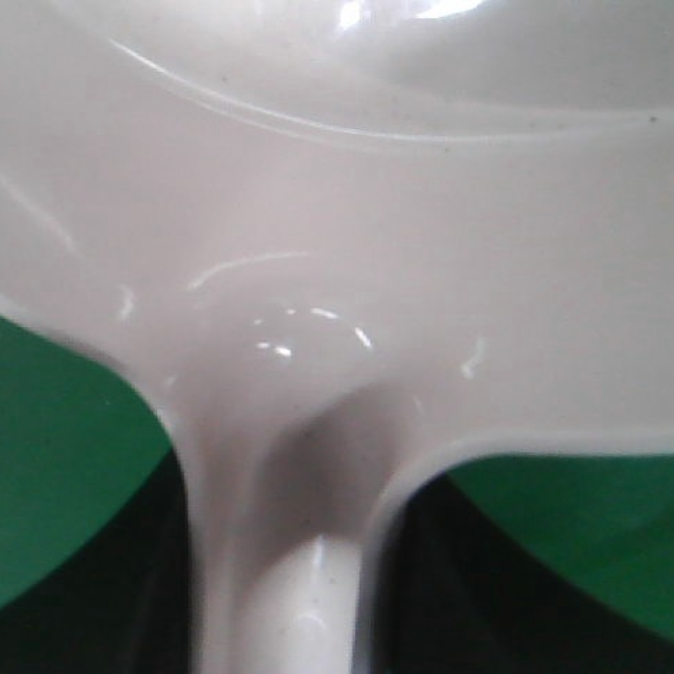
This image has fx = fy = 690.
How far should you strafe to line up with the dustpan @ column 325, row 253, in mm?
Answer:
It's 6 millimeters to the right.
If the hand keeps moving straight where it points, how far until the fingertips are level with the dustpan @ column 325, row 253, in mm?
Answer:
13 millimeters or so.
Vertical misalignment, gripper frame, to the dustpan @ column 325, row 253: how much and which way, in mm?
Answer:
Just 37 millimeters up.
